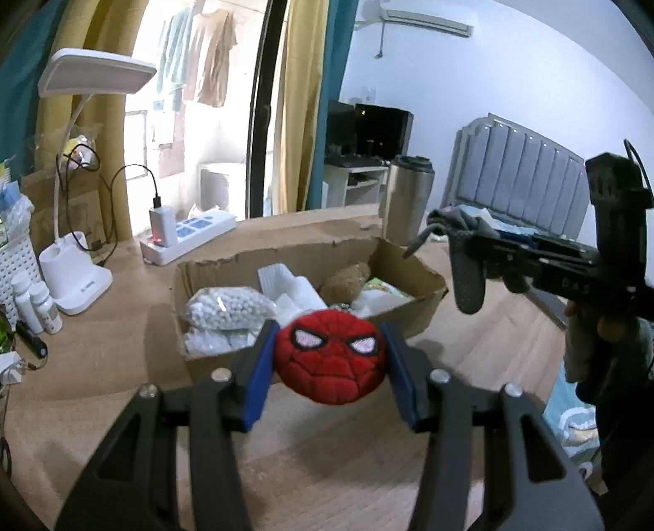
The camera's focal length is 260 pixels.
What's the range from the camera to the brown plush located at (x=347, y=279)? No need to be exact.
28cm
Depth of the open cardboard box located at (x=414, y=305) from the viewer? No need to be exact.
22cm
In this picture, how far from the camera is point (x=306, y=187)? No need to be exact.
112cm
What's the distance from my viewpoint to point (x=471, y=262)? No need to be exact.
18cm
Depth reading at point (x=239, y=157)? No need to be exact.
203cm
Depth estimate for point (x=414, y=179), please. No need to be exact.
41cm
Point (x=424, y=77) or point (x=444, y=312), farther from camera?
point (x=424, y=77)
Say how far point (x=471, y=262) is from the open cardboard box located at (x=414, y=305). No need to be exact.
7cm
